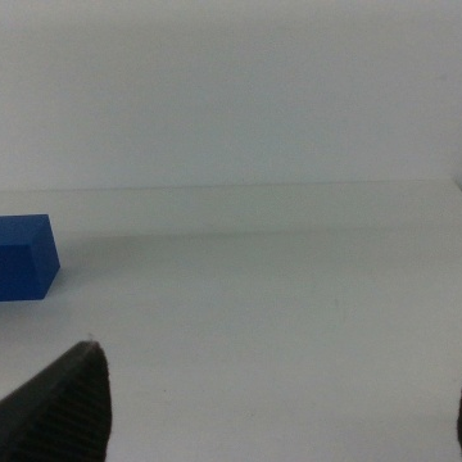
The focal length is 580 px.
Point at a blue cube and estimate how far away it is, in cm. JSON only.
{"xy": [12, 257], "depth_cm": 43.8}
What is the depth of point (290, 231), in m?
0.548
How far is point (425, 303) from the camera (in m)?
0.438
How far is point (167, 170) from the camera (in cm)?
63.9
